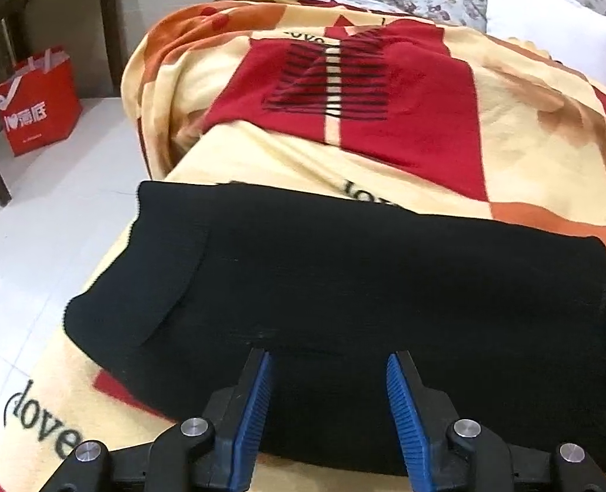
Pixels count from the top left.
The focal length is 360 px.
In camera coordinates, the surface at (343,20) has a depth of nineteen inches.
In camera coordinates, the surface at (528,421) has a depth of five inches.
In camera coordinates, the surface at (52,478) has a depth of two inches.
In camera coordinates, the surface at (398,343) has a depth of six inches.
